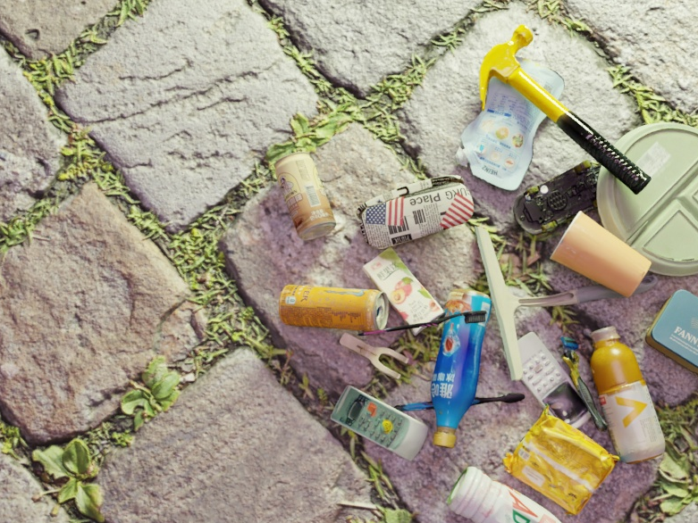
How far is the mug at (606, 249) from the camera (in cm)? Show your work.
Edge pixels: (564, 232), (644, 279)
True size across the view ≈ 12.9 cm
Apparent size = √((644 − 564)² + (279 − 232)²) = 93 px
Focal length ≈ 820 px
Depth = focal length × true size / apparent size = 820 × 12.9 / 93 = 113.7 cm
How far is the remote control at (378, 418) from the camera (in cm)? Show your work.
Edge pixels: (337, 401), (423, 445)
True size across the view ≈ 13.6 cm
Apparent size = √((423 − 337)² + (445 − 401)²) = 97 px
Depth = focal length × true size / apparent size = 820 × 13.6 / 97 = 115.0 cm
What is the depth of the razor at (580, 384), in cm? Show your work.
Edge pixels: (566, 337), (598, 428)
True size across the view ≈ 13.5 cm
Apparent size = √((598 − 566)² + (428 − 337)²) = 96 px
Depth = focal length × true size / apparent size = 820 × 13.5 / 96 = 115.3 cm
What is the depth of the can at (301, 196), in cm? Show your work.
Edge pixels: (289, 155), (320, 237)
True size across the view ≈ 12.7 cm
Apparent size = √((320 − 289)² + (237 − 155)²) = 88 px
Depth = focal length × true size / apparent size = 820 × 12.7 / 88 = 118.3 cm
